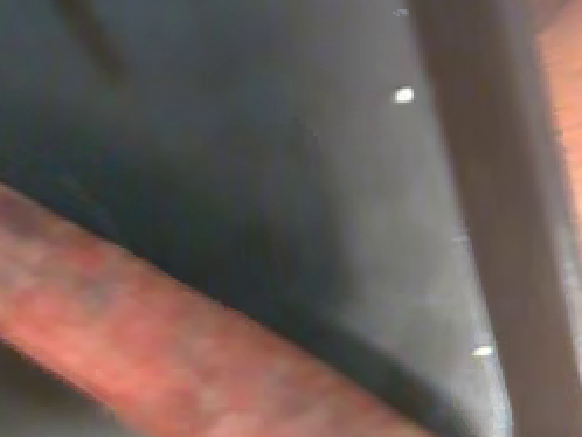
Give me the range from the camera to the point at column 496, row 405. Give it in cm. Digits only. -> 14.6
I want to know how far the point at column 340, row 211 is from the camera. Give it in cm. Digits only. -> 13.8
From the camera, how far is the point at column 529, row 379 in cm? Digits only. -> 14.4
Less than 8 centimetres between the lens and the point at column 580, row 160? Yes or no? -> no
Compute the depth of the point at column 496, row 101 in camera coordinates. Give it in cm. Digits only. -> 14.2
